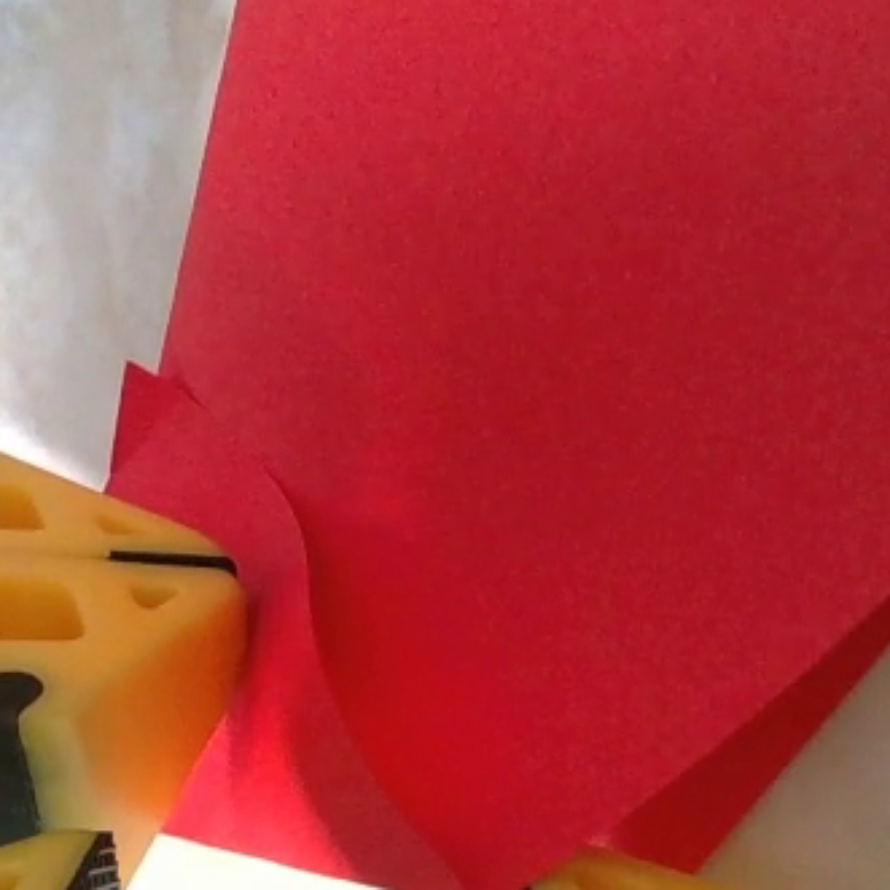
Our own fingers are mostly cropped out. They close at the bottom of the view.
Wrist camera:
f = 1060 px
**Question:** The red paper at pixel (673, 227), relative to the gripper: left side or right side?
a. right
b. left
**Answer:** a. right

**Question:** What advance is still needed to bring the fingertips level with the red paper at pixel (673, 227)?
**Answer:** 0.6 in.

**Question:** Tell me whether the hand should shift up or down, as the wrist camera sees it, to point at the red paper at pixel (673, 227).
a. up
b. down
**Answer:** a. up

